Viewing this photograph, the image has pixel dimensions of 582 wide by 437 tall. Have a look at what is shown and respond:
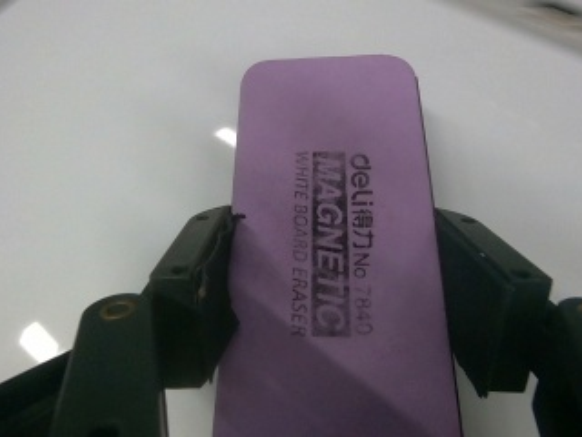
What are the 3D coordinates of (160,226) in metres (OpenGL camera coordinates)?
(-0.043, -0.003, -0.130)

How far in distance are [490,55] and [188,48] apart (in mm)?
116

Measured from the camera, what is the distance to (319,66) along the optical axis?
99 mm

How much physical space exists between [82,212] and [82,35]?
0.272ft

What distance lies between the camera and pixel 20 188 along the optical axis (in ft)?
0.46

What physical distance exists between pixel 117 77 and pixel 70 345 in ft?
0.33

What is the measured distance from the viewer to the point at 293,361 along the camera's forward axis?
7.7 centimetres

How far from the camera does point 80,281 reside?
126 mm

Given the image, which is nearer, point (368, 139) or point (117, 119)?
point (368, 139)

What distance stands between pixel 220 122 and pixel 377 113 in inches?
2.72

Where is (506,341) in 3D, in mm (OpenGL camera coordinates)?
(37, -21, -67)

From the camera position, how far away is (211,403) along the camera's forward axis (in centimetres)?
10.7

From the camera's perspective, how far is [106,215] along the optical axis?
0.438 feet

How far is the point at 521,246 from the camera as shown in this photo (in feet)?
0.39

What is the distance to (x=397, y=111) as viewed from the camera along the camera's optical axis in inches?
3.66

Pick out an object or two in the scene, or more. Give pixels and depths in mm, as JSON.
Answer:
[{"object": "eraser", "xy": [342, 203], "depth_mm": 86}, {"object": "glossy board", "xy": [42, 182], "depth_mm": 140}]

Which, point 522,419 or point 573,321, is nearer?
point 573,321

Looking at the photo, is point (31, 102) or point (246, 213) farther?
point (31, 102)
